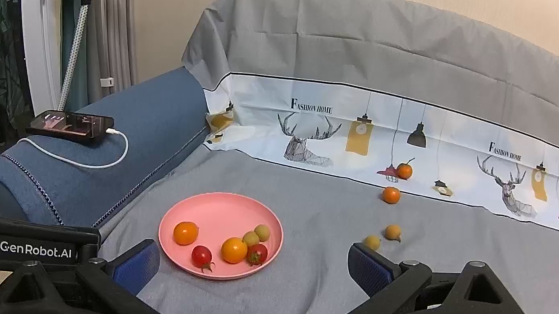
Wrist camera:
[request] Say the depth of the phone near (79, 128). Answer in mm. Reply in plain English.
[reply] The distance from the camera to the phone near (79, 128) is 432 millimetres.
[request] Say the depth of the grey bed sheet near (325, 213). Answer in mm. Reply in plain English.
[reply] The distance from the camera to the grey bed sheet near (325, 213) is 567 millimetres.
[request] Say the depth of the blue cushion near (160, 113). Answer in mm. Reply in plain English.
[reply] The distance from the camera to the blue cushion near (160, 113) is 610 millimetres.
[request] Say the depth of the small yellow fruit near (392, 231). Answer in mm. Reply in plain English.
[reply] The distance from the camera to the small yellow fruit near (392, 231) is 497 millimetres.
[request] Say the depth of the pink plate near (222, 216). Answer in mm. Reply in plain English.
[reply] The distance from the camera to the pink plate near (222, 216) is 525 millimetres.
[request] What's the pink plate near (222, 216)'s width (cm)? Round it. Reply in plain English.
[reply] The true width of the pink plate near (222, 216) is 20 centimetres.
